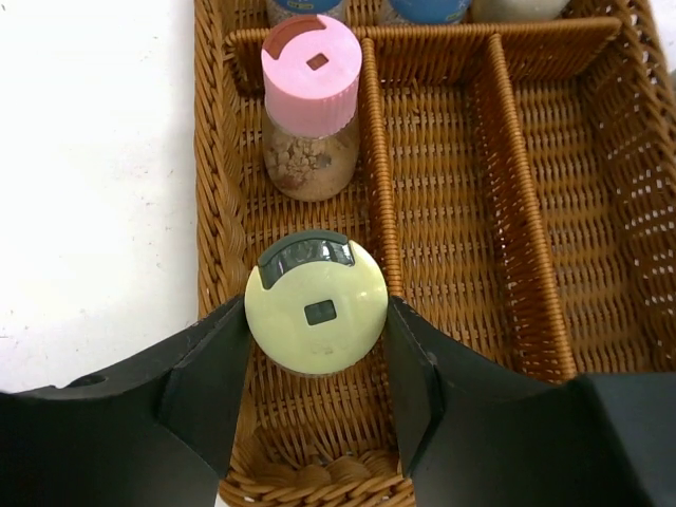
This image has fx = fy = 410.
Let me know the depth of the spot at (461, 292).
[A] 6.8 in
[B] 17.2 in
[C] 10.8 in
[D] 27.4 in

[C]

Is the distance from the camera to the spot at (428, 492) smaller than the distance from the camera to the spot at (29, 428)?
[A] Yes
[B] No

[B]

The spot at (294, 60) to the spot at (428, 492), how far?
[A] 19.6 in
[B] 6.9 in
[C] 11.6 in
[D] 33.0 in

[B]

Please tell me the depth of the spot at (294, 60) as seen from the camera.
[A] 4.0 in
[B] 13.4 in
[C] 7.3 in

[C]

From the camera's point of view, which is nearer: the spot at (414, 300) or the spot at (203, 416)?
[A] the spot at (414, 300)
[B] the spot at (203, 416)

[B]

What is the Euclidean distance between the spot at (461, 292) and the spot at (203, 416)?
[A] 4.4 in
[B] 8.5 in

[B]

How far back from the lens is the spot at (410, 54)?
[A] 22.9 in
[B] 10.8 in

[B]

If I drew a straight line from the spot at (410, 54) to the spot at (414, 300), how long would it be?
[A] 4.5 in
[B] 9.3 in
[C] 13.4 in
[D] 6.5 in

[D]

